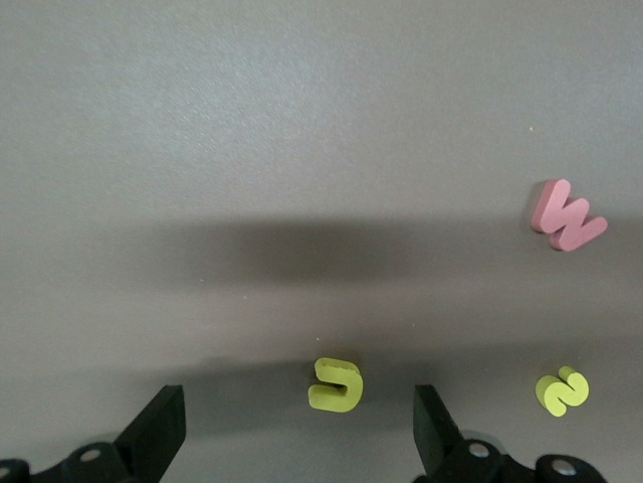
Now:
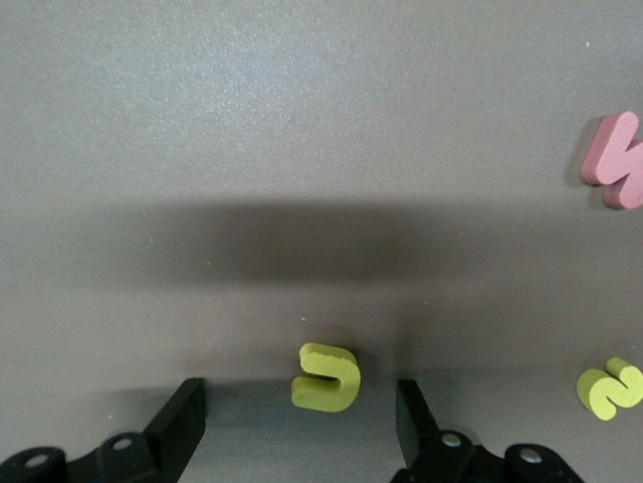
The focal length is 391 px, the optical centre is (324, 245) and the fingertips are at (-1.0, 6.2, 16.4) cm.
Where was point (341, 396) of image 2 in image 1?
[348, 399]
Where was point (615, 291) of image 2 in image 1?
[562, 313]
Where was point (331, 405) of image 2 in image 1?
[340, 406]
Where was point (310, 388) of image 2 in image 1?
[323, 393]
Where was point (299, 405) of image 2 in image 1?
[315, 406]
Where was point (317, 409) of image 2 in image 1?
[329, 409]
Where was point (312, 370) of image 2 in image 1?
[325, 379]
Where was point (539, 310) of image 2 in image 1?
[503, 328]
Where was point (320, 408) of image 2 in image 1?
[332, 409]
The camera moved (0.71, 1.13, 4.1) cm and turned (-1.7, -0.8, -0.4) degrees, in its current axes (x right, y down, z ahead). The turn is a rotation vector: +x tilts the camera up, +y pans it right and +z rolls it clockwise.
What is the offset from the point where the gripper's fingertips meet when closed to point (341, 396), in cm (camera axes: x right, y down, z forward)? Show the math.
Match in image 1: (348, 399)
Lens distortion: small, but there's too little parallax to triangulate reliably
Estimated depth: about 14.5 cm
Right of the camera = (x - centre x) * depth / focal length = (341 - 324) * 14.5 / 391 = 0.6 cm
Down from the camera = (y - centre y) * depth / focal length = (396 - 245) * 14.5 / 391 = 5.6 cm
Offset = (right, down, depth) - fingertips = (0.6, 5.6, 14.5) - (-1.0, 6.2, 16.4) = (1.6, -0.6, -1.9) cm
Would the fingertips close on that exact spot? yes
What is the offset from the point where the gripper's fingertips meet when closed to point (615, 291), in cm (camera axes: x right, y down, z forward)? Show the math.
Match in image 1: (562, 313)
Lens distortion: small
Corrected for the turn = (562, 313) rotated by (1.7, 0.8, 0.4) degrees = (568, 303)
Disparity in x = 568 - 615 = -47 px
Pixels from centre = 568 - 324 = 244 px
Depth = (focal length * move right - pixels from centre * move ahead) / disparity = (391 * 0.71 - 244 * 4.1) / (-47) = (277.61 - 1000.4) / (-47) = -722.79 / (-47) = 15.4 cm
Right of the camera = (x - centre x) * depth / focal length = (615 - 324) * 15.4 / 391 = 11.5 cm
Down from the camera = (y - centre y) * depth / focal length = (291 - 245) * 15.4 / 391 = 1.8 cm
Offset = (right, down, depth) - fingertips = (11.5, 1.8, 15.4) - (-1.0, 6.2, 16.4) = (12.5, -4.4, -1.0) cm
Would the fingertips close on that exact spot? no
